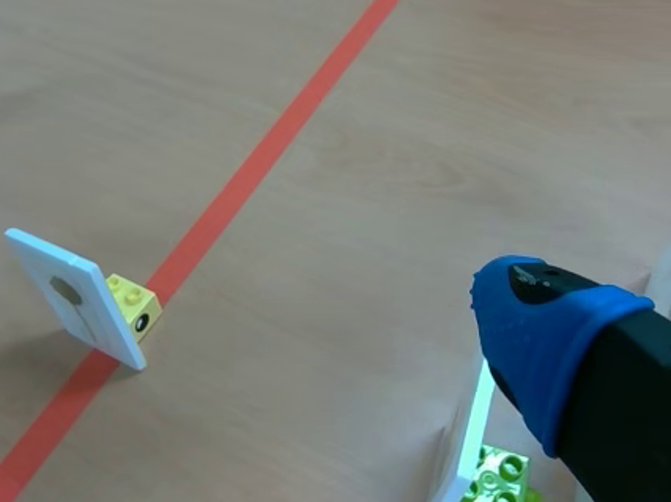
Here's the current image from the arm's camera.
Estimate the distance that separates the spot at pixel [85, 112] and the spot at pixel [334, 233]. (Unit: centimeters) ~23.0cm
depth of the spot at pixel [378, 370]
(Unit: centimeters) ~33.4cm
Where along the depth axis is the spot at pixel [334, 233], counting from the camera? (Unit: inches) ~15.3in
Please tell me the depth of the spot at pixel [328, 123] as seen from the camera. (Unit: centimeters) ~44.9cm
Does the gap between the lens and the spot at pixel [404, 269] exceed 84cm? no
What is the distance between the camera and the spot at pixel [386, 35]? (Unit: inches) ~20.1in
